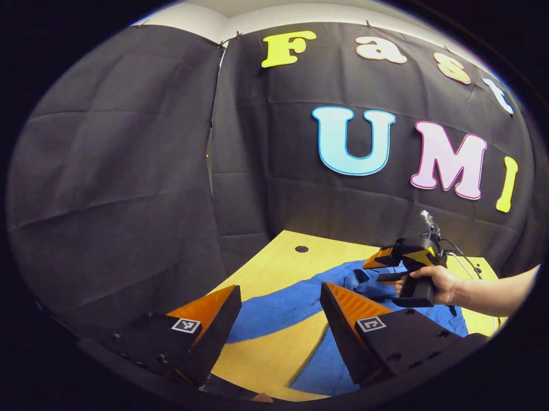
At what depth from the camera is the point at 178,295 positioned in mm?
758

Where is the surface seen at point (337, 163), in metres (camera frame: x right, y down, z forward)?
(0.259, -0.197, 0.703)

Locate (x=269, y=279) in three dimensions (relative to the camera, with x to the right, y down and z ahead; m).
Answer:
(-0.018, 0.262, 0.529)

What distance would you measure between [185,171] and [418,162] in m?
1.031

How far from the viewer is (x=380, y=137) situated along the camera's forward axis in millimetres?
589

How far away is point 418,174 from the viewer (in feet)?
1.820

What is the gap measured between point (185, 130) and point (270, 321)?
0.925 m

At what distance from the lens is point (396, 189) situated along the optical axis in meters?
0.628

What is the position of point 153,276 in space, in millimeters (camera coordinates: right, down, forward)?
(-568, 372, 656)

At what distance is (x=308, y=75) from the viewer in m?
0.620

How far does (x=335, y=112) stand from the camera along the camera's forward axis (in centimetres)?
63.6

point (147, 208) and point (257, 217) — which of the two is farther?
point (257, 217)

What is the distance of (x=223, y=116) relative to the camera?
83.2 centimetres

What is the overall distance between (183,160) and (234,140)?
28.3cm

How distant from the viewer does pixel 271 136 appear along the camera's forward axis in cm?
79.9

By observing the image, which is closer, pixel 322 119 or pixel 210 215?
pixel 322 119

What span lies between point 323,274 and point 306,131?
0.644 meters

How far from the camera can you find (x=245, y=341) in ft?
0.924

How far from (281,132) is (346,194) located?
42.9cm

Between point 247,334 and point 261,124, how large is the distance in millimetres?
913

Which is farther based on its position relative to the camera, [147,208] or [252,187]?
[252,187]
